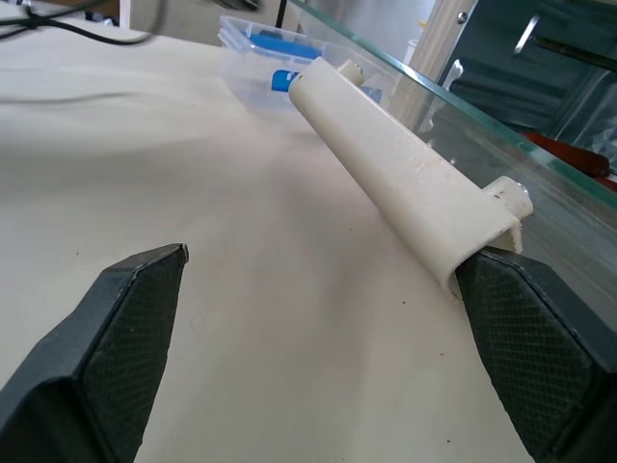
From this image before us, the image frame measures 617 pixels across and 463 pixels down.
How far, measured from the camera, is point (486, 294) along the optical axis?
8.1 centimetres

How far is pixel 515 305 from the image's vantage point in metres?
0.070

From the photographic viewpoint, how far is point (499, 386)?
7.6 cm

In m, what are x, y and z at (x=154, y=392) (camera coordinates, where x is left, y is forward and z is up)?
(0.030, 0.076, -0.033)

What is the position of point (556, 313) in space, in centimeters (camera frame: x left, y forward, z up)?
(-4.2, 6.2, -1.4)

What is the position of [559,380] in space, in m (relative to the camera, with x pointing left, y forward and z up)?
(-0.041, 0.061, -0.024)

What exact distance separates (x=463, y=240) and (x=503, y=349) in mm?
29

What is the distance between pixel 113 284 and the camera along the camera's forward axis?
70mm

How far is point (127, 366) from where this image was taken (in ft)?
0.211

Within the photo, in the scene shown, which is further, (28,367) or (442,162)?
(442,162)

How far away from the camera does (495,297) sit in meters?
0.077

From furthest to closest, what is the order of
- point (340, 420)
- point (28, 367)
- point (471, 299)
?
point (340, 420), point (471, 299), point (28, 367)

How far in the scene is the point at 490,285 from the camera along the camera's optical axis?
0.079m

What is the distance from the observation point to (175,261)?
9.2 centimetres

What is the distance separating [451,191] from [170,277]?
75mm

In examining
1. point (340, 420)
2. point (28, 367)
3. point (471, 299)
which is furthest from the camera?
point (340, 420)

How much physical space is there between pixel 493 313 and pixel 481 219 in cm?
2.6

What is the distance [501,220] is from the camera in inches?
3.57

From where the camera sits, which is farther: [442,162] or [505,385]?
[442,162]

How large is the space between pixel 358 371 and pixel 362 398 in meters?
0.013

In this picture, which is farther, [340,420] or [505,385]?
[340,420]

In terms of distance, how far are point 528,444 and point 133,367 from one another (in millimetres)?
72

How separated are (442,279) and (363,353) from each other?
89 millimetres
